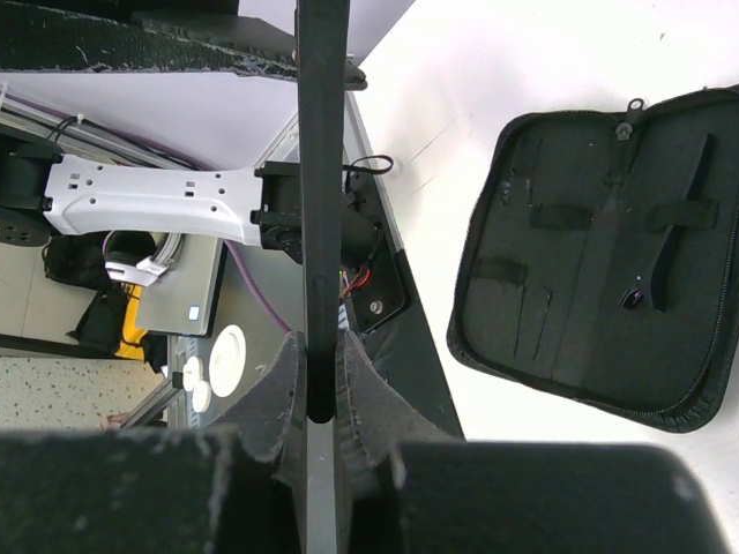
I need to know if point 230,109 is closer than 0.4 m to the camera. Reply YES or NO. NO
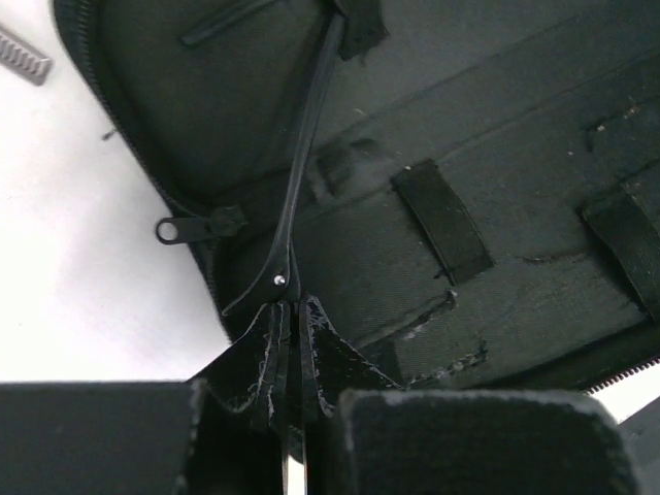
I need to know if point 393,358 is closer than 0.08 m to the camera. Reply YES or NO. NO
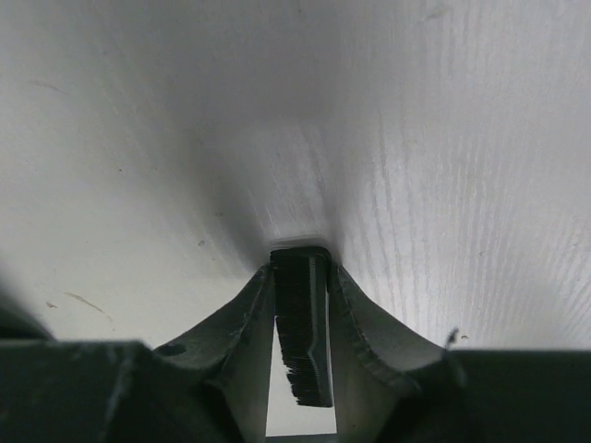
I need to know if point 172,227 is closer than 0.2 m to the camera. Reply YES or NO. YES
